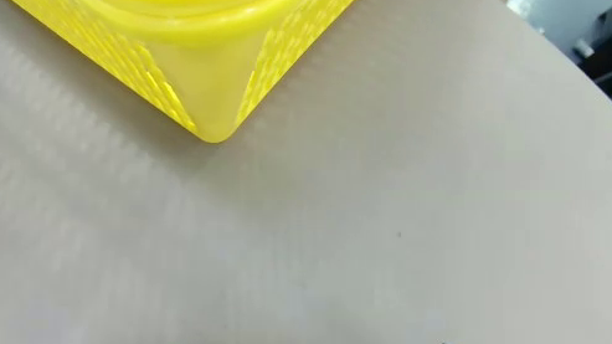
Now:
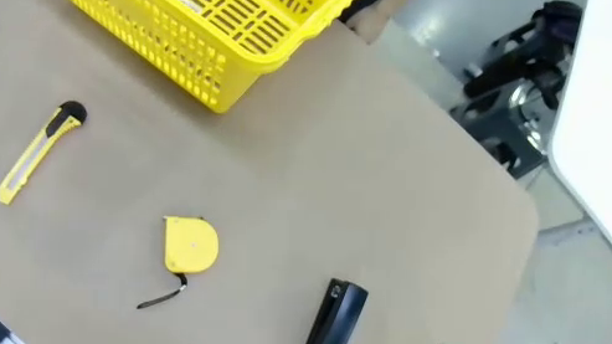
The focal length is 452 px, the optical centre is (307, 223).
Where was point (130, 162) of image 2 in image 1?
[49, 253]
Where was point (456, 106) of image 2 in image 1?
hidden
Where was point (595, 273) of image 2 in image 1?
out of view
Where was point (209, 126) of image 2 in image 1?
[196, 170]
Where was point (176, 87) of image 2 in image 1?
[135, 96]
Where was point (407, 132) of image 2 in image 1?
[577, 157]
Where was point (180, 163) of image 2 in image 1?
[140, 252]
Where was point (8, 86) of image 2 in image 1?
out of view
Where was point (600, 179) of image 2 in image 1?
out of view
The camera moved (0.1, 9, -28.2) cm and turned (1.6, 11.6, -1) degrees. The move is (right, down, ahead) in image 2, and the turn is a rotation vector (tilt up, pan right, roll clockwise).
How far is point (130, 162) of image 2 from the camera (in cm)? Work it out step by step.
Same point in image 1: (49, 253)
Lens distortion: too large to triangulate
Depth by eye ≈ 48.6 cm
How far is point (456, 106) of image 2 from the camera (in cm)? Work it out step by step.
Same point in image 1: hidden, so can't triangulate
Depth by eye ≈ 192.0 cm
